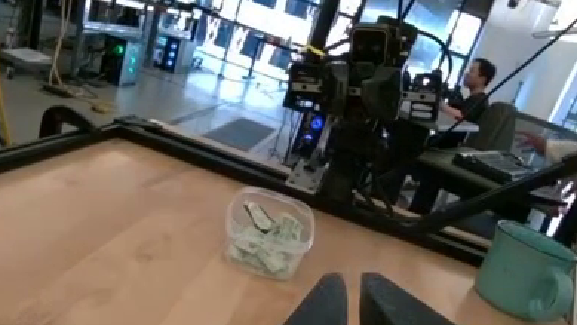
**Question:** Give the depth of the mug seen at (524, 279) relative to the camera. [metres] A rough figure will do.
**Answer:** 0.60 metres

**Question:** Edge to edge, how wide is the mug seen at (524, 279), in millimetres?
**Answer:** 109 millimetres

